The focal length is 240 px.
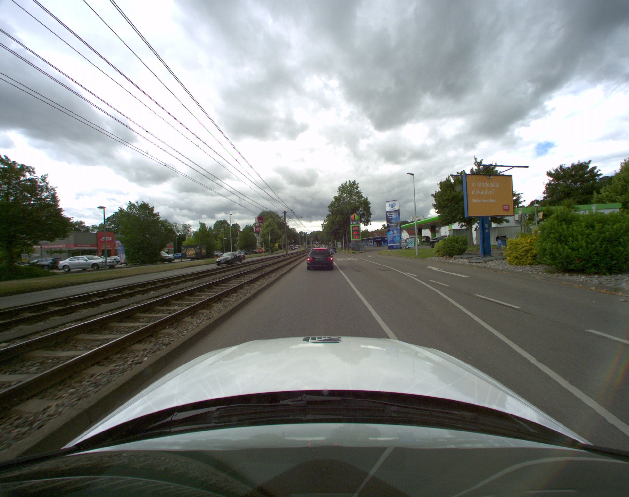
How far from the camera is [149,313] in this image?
19.5 feet

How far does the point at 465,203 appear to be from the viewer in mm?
14516

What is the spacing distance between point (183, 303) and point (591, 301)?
413 inches

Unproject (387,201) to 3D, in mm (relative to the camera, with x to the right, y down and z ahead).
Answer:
(10493, -6781, 35753)

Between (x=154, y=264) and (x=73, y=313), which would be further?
(x=154, y=264)

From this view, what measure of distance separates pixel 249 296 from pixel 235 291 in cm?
140

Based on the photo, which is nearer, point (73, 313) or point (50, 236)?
point (73, 313)

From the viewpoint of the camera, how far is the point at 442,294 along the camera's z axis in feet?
23.6

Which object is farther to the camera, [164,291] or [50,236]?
[50,236]

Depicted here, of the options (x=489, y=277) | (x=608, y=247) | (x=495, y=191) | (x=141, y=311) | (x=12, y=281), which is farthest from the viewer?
(x=12, y=281)

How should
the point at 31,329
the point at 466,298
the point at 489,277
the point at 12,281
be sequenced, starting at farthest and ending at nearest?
the point at 12,281, the point at 489,277, the point at 466,298, the point at 31,329

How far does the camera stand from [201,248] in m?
41.7

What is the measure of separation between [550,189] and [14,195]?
70.1 metres

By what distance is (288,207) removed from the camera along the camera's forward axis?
104ft

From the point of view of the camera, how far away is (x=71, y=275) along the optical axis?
1924 cm

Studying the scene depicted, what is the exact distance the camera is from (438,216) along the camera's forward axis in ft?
86.8

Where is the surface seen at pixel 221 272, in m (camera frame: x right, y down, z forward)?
(-6.37, 1.64, 15.47)

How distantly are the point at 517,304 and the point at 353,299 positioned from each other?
4.04 m

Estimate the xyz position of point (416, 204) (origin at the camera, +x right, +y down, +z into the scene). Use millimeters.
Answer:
(9611, -4115, 23235)

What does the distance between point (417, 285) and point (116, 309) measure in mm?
9414

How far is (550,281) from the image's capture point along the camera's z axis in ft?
26.4

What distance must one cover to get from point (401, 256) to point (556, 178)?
37.9m

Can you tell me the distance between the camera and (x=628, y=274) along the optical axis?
23.6ft
